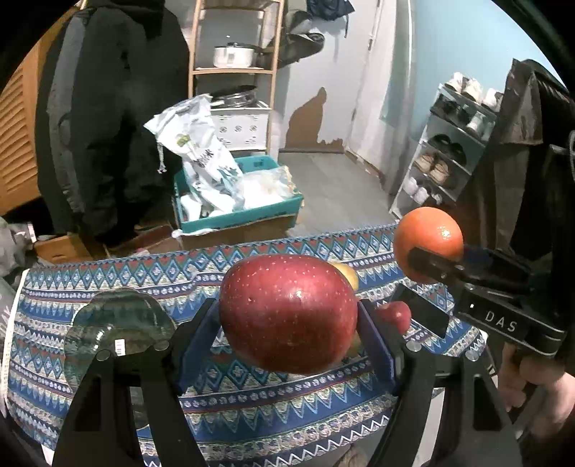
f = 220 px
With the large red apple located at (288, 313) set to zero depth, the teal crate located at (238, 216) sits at 47.7 cm.
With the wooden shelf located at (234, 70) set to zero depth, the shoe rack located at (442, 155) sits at 30.1 cm.
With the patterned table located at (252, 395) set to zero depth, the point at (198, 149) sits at 29.7 cm.
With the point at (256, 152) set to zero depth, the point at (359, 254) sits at -30.1 cm.
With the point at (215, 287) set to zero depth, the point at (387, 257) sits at 13.8 cm.
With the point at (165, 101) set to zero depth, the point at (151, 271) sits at -9.4 cm.
